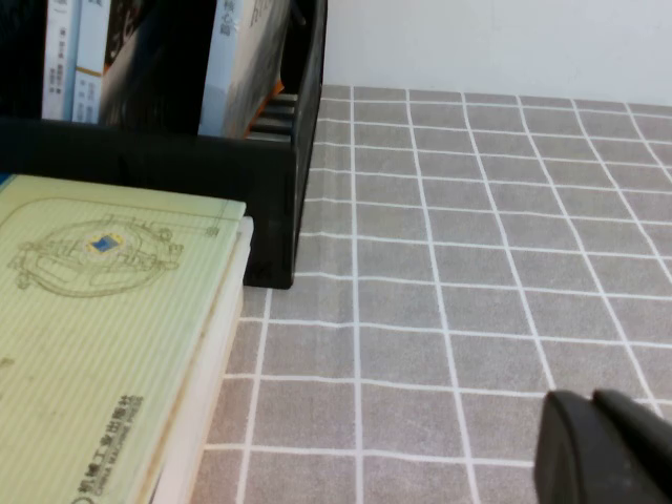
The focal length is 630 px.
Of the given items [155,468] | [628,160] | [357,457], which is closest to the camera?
[155,468]

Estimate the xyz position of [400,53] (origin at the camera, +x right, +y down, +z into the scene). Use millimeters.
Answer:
(58, -187, 562)

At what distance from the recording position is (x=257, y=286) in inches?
14.24

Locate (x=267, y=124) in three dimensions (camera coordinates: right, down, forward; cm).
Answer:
(-5.3, -11.3, 50.8)

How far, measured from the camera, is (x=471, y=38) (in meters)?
0.553

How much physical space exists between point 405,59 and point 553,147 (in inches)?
5.94

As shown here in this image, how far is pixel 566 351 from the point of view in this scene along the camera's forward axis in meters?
0.345

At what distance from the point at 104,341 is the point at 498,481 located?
17.6 centimetres

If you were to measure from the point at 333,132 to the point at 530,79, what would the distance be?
0.198 metres

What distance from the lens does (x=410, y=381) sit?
31.9 centimetres

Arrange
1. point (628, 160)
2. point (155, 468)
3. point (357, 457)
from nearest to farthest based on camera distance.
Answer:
point (155, 468), point (357, 457), point (628, 160)

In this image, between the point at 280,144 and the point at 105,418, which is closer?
the point at 105,418

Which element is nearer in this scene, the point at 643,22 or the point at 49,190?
the point at 49,190

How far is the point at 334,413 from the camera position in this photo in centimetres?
30.1

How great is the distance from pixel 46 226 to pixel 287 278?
5.01 inches

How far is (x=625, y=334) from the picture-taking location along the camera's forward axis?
0.359 metres

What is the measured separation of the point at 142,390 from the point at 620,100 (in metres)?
0.530

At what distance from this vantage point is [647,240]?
1.412ft

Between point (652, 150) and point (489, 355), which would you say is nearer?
point (489, 355)

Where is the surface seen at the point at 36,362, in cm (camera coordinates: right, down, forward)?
(-10.4, 3.4, 22.4)

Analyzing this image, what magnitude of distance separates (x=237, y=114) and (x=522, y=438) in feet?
0.817

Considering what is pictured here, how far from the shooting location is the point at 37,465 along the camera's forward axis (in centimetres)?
19.3

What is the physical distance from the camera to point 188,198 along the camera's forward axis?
310mm
